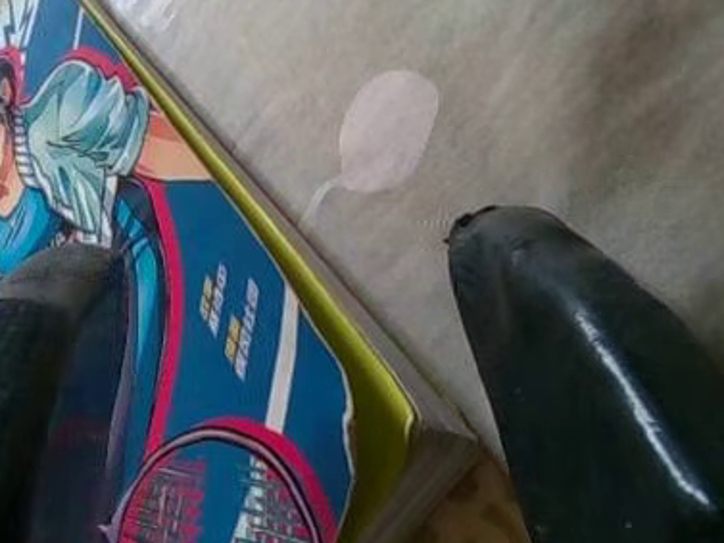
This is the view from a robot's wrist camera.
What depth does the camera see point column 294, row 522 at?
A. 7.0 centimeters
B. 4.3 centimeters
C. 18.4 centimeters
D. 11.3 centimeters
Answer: D
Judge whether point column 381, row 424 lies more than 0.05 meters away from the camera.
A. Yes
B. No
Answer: A
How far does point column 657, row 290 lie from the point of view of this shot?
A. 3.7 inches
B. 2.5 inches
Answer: A
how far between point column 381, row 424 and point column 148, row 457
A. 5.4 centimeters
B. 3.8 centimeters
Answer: A
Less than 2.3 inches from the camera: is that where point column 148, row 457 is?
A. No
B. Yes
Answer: A
